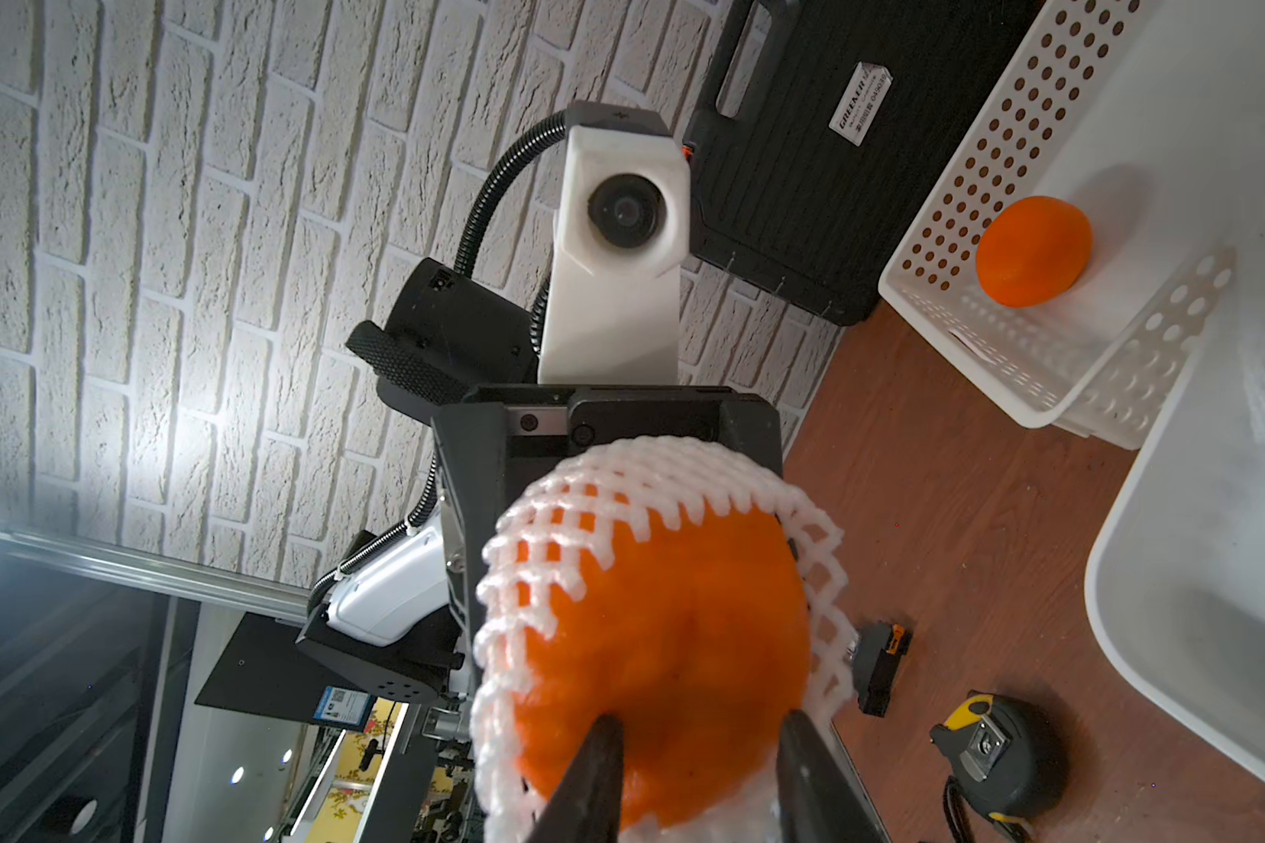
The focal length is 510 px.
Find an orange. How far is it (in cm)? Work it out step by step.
Pixel: (1036, 246)
Edges: (998, 217), (1068, 287)
Span in pixels = sqrt((1068 - 998)^2 + (287 - 217)^2) = 99 px
Physical span ≈ 7.1 cm
Depth = focal length * physical span / span in pixels = 510 * 7.1 / 99 = 36.6 cm
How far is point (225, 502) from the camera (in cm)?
69.6
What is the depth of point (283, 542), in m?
0.729
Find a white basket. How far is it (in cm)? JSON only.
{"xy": [1133, 65], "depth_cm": 39.0}
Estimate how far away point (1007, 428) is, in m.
0.407
